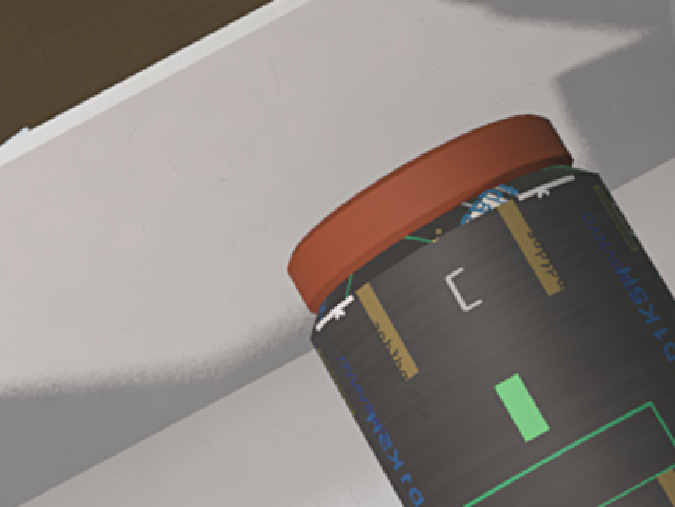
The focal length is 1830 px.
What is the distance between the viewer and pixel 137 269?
596mm

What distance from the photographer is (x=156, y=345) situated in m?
0.631

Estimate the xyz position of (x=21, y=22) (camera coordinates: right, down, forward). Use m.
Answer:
(-0.297, -0.217, 1.710)

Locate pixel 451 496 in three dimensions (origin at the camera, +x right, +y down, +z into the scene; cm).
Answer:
(2.6, 5.6, 42.1)

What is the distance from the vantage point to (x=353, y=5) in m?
0.548

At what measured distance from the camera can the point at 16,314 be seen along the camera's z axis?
58.7 cm

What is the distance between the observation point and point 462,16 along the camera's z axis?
572 millimetres

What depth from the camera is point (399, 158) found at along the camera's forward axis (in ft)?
2.005

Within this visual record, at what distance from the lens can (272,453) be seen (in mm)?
654

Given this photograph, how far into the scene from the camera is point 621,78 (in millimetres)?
630

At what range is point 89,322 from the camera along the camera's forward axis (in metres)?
0.606

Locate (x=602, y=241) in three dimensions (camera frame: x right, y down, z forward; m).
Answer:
(0.061, -0.003, 0.428)
